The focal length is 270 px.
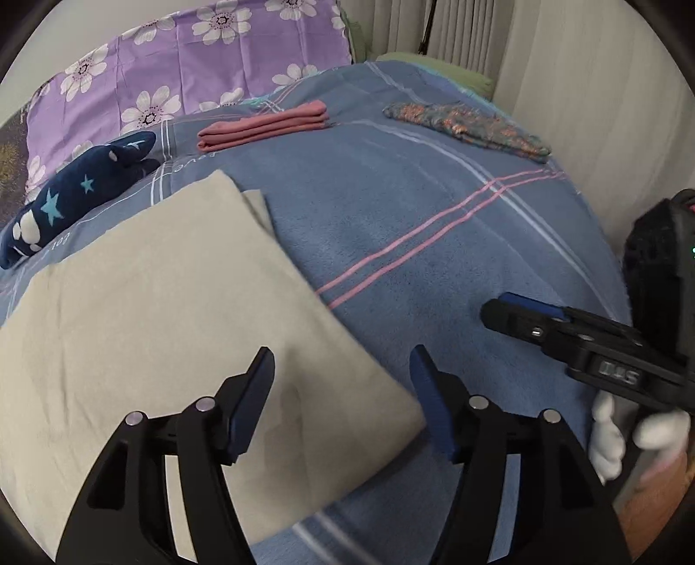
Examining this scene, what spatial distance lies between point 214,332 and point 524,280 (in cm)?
22.8

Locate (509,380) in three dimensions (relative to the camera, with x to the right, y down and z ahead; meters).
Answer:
(0.104, 0.061, 0.137)

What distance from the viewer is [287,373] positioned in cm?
13.2

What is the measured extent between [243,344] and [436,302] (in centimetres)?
12.3

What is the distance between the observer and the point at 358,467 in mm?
104

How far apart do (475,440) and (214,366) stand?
0.130 m

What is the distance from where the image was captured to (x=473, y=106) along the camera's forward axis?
21.59 inches

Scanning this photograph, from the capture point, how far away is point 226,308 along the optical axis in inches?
5.97

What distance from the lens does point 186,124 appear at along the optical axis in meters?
0.474

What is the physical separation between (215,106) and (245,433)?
0.995 metres

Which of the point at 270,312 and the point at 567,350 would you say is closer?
the point at 567,350

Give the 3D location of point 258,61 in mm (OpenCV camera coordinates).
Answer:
(-328, -843, 720)

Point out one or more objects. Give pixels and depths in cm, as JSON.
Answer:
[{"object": "bed", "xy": [435, 226], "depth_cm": 21.0}, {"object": "beige cloth", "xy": [152, 330], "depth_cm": 13.8}]

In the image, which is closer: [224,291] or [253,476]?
[253,476]

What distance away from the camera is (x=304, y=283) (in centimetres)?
16.5

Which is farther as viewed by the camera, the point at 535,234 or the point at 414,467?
the point at 535,234

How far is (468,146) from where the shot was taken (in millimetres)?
293

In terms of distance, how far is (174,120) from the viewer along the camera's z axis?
1.614ft
